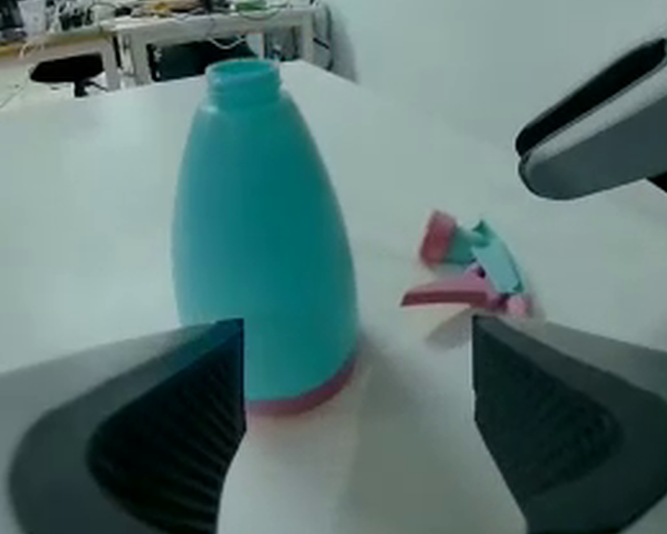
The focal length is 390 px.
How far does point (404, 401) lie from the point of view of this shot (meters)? ~0.184 metres.
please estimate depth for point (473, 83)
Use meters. ~1.089 metres.
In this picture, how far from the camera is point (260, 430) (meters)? ~0.177 metres.
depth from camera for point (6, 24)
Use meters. ~1.081 metres.
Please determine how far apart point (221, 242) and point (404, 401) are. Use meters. ~0.113 metres.
